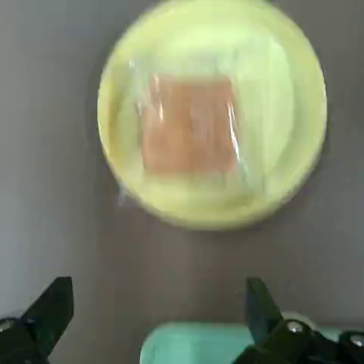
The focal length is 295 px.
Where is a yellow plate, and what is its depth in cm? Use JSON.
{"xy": [296, 114], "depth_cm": 24.2}
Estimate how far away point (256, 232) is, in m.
0.258
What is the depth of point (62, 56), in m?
0.270
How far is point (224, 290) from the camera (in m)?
0.264
